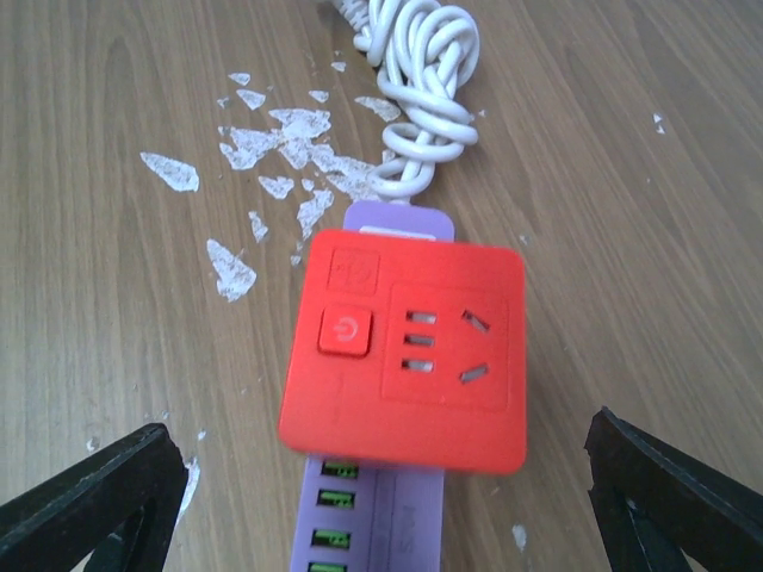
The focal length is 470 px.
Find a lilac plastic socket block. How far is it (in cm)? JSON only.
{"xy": [370, 517], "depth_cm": 15.4}
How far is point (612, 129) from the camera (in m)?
0.284
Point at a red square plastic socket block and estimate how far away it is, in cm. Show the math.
Position in the image: (407, 368)
Opposite edges: (294, 338), (524, 363)
Size in pixels = sqrt((524 - 294)**2 + (363 - 338)**2) = 231 px
Real size ~ 5.8 cm
Depth = focal length * real size / size in pixels = 470 * 5.8 / 231 = 11.8 cm
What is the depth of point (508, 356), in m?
0.117
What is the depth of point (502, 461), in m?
0.107
